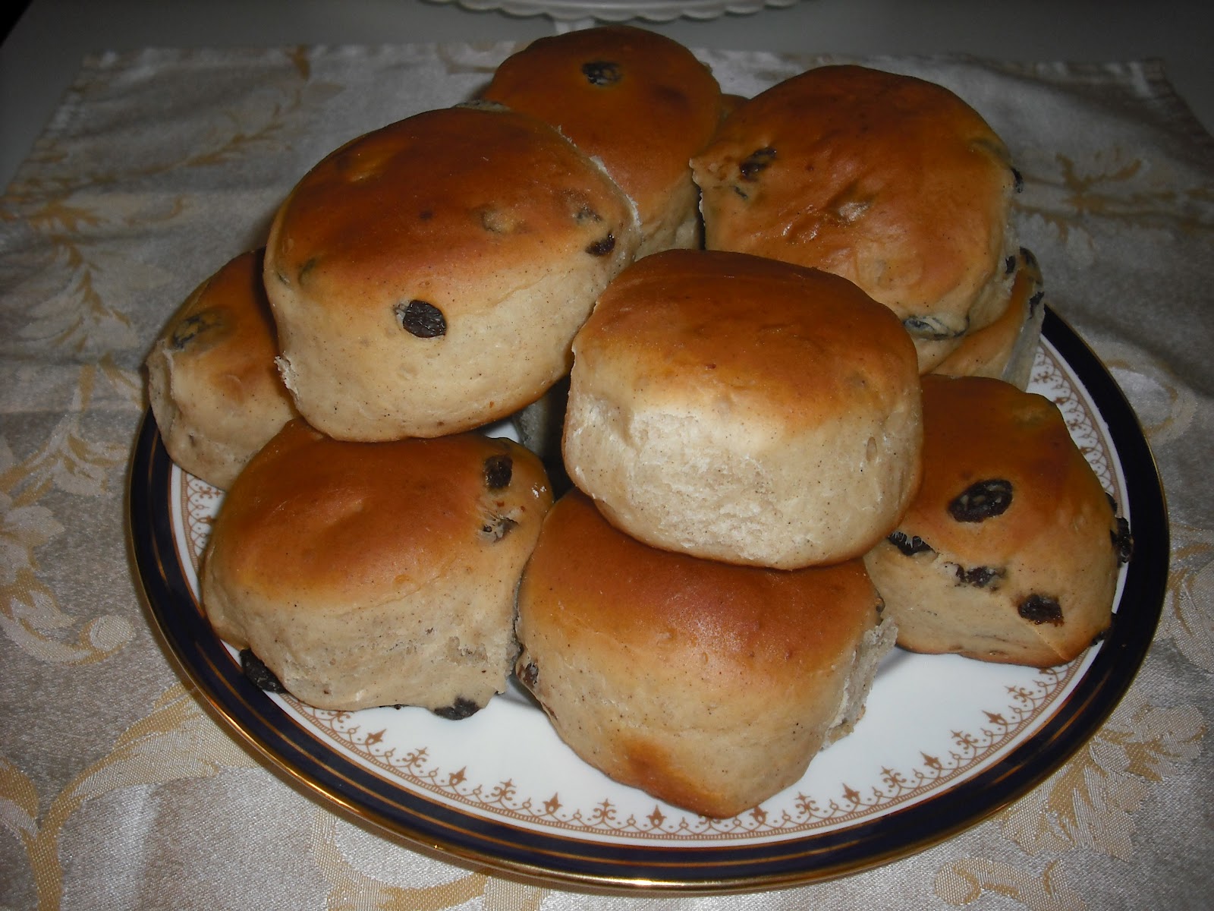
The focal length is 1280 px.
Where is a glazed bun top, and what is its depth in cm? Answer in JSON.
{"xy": [441, 215], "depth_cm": 30.7}
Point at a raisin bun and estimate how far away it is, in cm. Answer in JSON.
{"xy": [691, 662], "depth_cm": 29.5}
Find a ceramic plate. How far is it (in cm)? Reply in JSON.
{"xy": [640, 837], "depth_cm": 30.2}
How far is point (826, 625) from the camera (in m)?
0.305
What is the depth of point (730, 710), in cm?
29.5
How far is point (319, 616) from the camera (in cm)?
30.7
